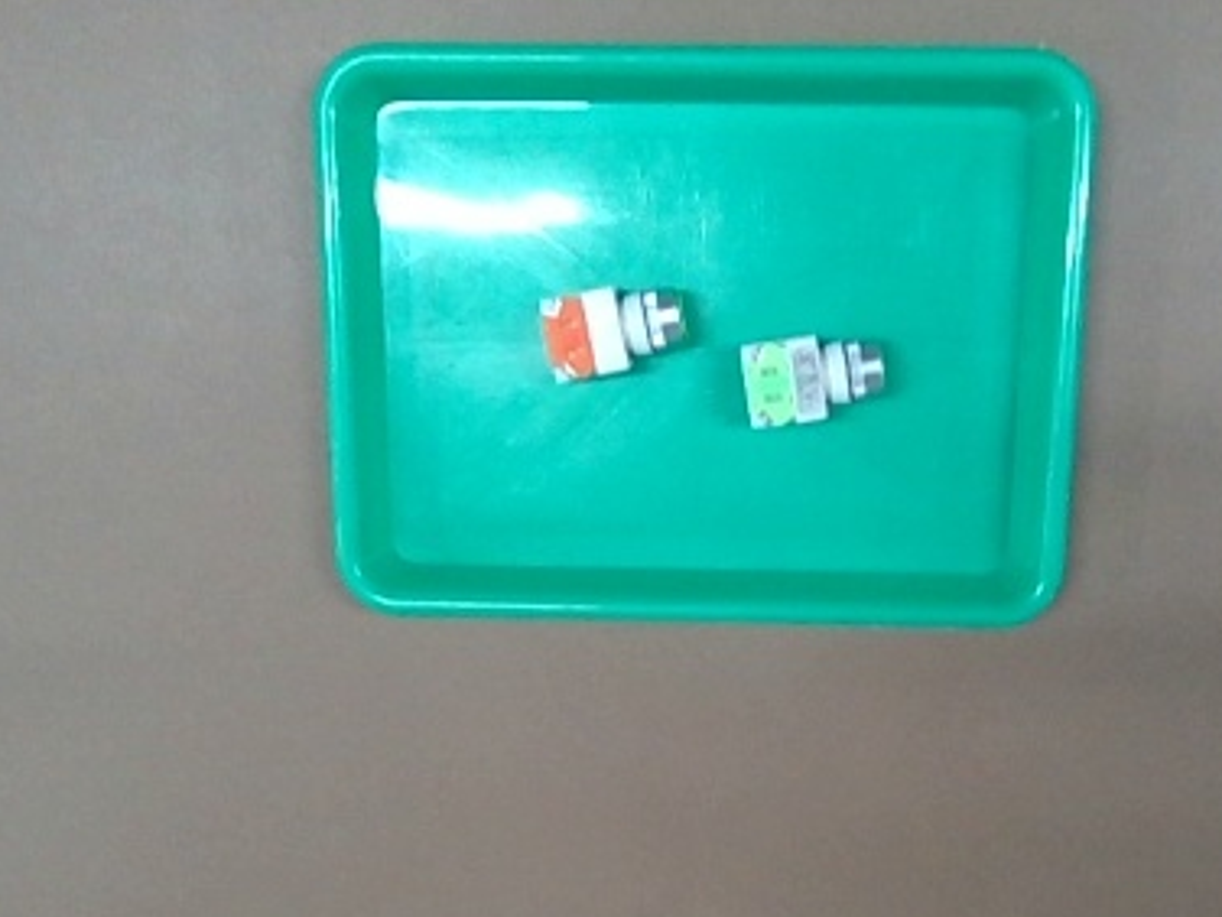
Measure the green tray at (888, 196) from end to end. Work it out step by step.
Physical span ≈ 33.4 cm
Edge pixels: (327, 331), (1078, 337)
Span in the image = √((1078 - 327)² + (337 - 331)²) = 751 px
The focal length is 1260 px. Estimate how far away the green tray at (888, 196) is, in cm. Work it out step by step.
Distance from the camera = focal length · physical span / span in the image = 1260 · 33.4 / 751 = 56.0 cm
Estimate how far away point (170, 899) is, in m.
0.652
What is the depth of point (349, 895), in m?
0.649
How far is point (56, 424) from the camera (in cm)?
59.8
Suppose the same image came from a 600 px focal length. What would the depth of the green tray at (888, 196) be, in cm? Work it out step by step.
Distance from the camera = focal length · physical span / span in the image = 600 · 33.4 / 751 = 26.7 cm
